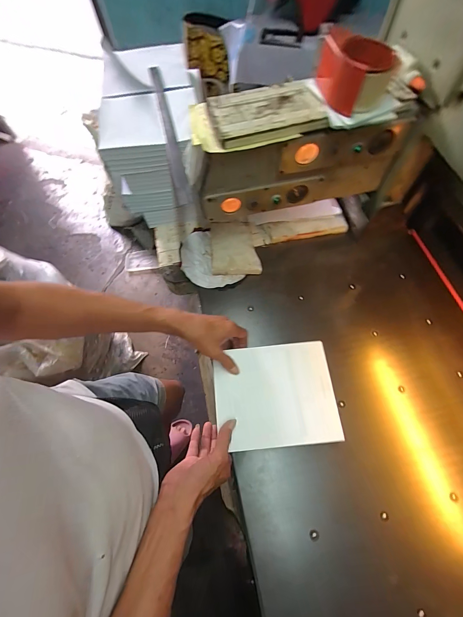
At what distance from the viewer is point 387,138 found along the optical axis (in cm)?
47.3

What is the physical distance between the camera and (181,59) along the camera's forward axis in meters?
0.644

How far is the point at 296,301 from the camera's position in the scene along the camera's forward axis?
60.7 centimetres

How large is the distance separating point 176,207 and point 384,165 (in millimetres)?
455

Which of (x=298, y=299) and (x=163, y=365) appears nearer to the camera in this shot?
(x=298, y=299)

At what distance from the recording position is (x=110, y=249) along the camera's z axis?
6.133 ft

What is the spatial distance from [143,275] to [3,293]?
1498 millimetres

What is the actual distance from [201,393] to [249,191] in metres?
1.135

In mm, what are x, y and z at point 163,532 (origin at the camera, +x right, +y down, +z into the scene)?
(-82, 269, 330)

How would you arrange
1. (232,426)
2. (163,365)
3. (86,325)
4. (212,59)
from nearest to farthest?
(86,325) < (232,426) < (212,59) < (163,365)

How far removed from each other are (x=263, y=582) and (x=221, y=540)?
90.4 centimetres

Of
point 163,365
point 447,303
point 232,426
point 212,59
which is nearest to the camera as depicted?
point 232,426

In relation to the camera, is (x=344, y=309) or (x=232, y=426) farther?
(x=344, y=309)

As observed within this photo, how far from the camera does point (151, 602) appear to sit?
0.294 m

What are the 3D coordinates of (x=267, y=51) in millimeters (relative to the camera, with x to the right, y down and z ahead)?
(115, -828, 887)

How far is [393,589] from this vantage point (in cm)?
40.0

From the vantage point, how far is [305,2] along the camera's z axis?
2.600ft

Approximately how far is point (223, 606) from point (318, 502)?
3.517 ft

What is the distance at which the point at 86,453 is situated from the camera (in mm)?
289

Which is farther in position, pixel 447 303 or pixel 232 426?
pixel 447 303

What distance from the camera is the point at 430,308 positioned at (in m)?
0.597

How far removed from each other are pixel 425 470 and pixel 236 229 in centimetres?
60.0

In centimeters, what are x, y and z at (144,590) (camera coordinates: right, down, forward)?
(-9.5, 30.7, 29.9)
